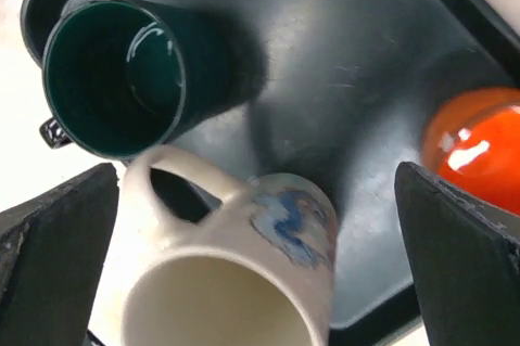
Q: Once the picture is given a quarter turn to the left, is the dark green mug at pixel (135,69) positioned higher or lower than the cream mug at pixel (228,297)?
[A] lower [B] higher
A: A
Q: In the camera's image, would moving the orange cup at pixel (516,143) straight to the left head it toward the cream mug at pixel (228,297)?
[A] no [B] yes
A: B
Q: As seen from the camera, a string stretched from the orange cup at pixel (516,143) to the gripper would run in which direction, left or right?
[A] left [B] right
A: A
